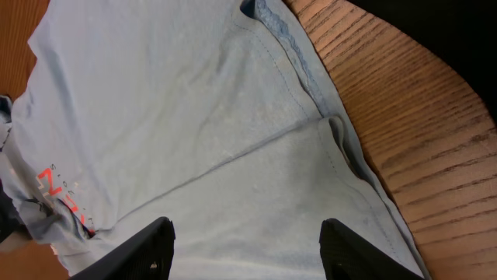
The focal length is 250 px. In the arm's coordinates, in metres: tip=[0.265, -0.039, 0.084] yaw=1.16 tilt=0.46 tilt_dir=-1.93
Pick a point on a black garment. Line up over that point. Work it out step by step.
Black garment: pixel (451, 26)
Going straight down, the gripper lands at: (308, 136)
Error right in the picture ≈ 0.059 m
Error up in the picture ≈ 0.069 m
Picture right, in the arm's axes = (cos(yaw), sin(yaw)) = (cos(1.16), sin(1.16)) = (0.399, 0.917)
Picture up, in the arm's axes = (-sin(yaw), cos(yaw)) = (-0.917, 0.399)
Move = error right × picture right + error up × picture up = 0.059 × (0.399, 0.917) + 0.069 × (-0.917, 0.399) = (-0.040, 0.082) m
Goal = tip + move = (0.265, -0.039) + (-0.040, 0.082) = (0.225, 0.043) m
Distance to move = √((-0.040)² + 0.082²) = 0.091 m
Lined up already (within 0.02 m)? 0.091 ≥ 0.02, so no
